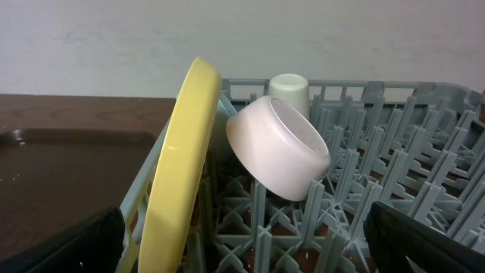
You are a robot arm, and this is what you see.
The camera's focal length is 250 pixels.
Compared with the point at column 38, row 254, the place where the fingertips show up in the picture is higher.
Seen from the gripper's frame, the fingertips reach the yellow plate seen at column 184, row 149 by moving 30 millimetres left, 10 millimetres up and 43 millimetres forward.
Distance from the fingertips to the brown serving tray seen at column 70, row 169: 382 millimetres.
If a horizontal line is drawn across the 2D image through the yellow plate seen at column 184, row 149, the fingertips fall below it.
